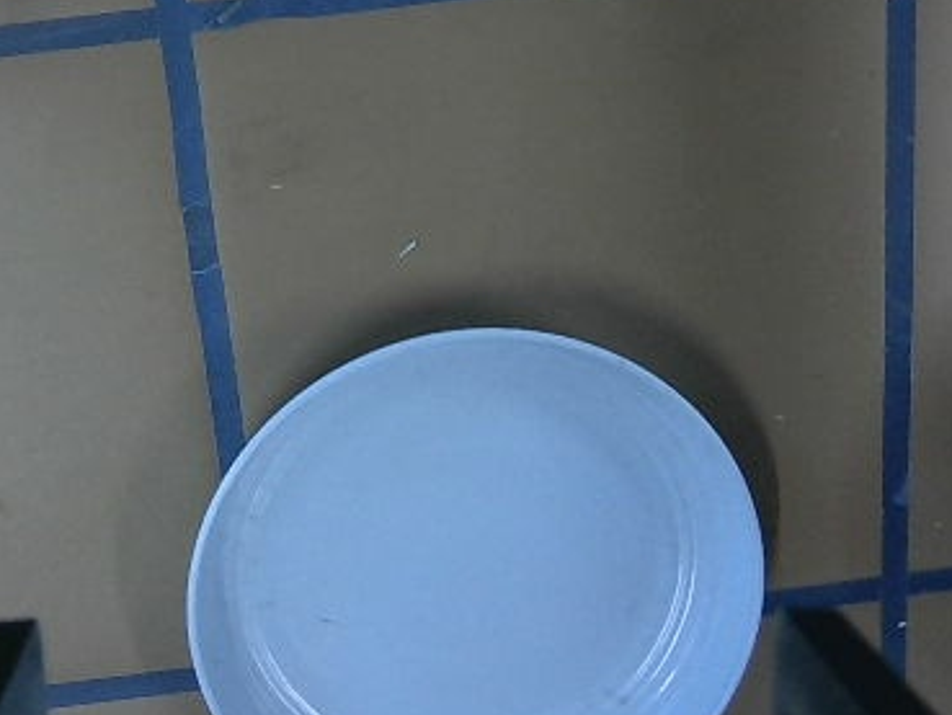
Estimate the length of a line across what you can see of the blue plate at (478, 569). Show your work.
True size ≈ 20.0 cm
Opposite edges: (189, 578), (764, 578)
Size in pixels = 764 - 189 = 575 px
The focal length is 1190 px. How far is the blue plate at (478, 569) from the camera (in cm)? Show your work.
Distance = focal length * true size / size in pixels = 1190 * 20.0 / 575 = 41.4 cm
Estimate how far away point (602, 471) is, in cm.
42.7
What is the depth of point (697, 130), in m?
0.403
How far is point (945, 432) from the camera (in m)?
0.434
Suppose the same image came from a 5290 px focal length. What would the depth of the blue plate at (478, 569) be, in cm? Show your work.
Distance = focal length * true size / size in pixels = 5290 * 20.0 / 575 = 184.0 cm
